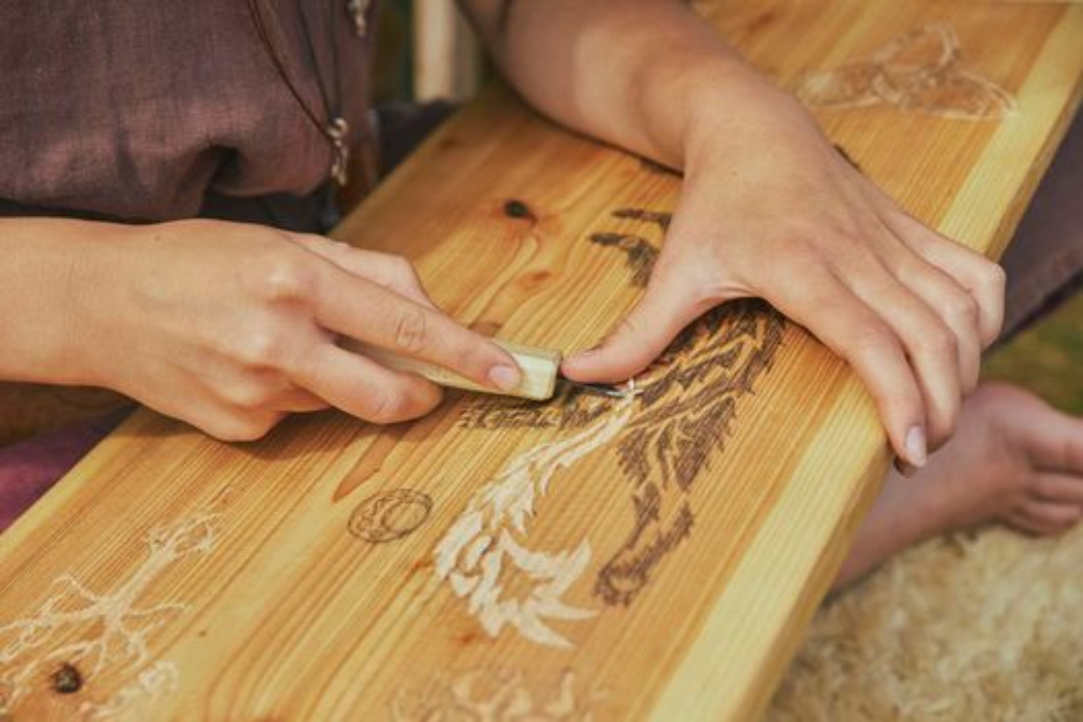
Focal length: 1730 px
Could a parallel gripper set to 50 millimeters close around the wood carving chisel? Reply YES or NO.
YES.

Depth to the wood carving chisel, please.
Roughly 644 millimeters.

